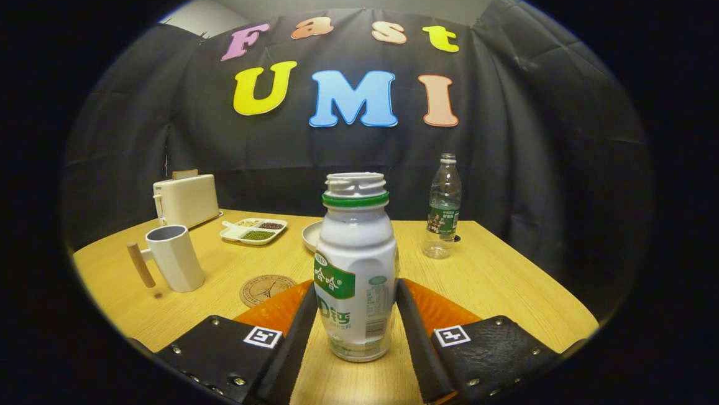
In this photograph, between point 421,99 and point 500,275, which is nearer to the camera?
point 500,275

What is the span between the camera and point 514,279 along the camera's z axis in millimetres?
249

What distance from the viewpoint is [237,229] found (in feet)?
1.52

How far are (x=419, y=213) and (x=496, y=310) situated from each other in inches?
24.25

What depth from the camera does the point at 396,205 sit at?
0.79 m

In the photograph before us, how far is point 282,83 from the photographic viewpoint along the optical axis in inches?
27.63

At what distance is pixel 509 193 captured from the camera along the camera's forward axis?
0.68m

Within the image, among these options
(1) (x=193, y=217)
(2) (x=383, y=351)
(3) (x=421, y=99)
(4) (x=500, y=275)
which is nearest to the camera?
(2) (x=383, y=351)

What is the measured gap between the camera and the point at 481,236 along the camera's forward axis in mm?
455

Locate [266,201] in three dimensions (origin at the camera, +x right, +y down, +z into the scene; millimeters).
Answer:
(-398, -3, 816)

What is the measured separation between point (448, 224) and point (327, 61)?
0.87 meters

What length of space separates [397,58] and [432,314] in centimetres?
98.3

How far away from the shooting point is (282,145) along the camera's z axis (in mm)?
757

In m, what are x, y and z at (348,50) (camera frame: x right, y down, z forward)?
(-0.050, -0.777, 0.658)

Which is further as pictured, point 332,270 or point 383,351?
point 383,351

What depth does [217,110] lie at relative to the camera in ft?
2.40

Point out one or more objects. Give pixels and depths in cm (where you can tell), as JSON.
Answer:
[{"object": "round brown coaster", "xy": [266, 288], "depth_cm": 23.9}, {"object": "cream toaster", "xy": [186, 200], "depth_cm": 47.7}, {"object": "wooden table", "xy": [504, 281], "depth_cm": 25.3}, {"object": "divided dish", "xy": [254, 230], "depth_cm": 45.4}, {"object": "white faceted cup", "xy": [173, 258]}, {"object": "clear water bottle", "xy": [444, 210]}]

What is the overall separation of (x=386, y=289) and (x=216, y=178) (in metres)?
1.01
